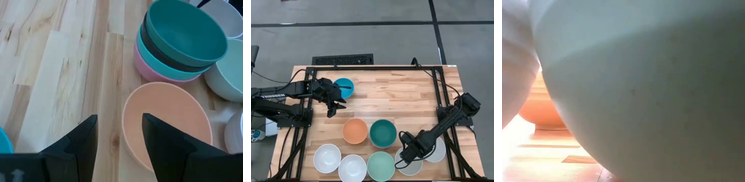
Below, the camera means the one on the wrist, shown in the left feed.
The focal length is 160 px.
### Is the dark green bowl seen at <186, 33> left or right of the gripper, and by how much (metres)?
right 0.164 metres

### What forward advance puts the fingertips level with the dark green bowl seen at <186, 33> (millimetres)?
275 millimetres

